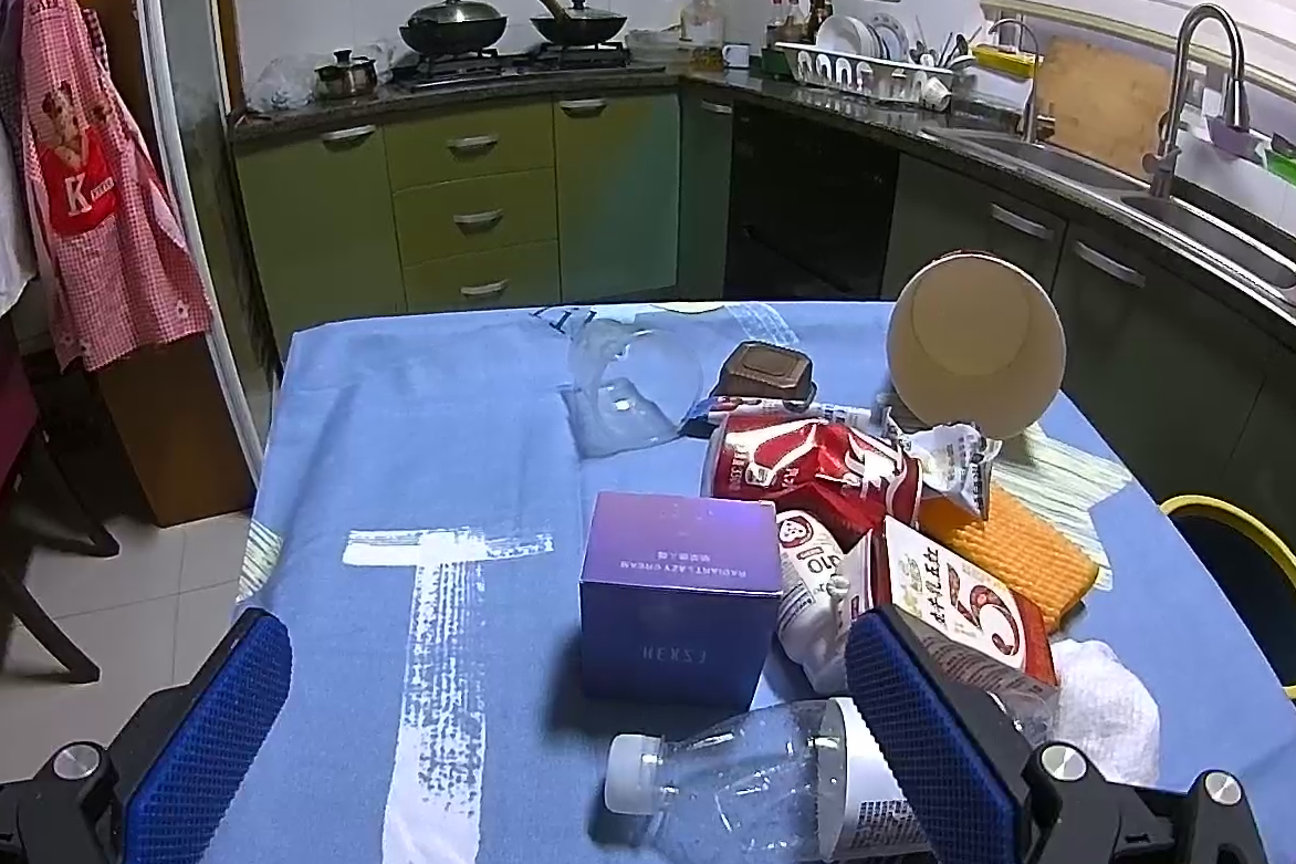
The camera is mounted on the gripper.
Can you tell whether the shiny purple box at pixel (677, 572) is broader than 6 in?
no
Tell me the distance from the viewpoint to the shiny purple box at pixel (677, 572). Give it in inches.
about 9.9 in
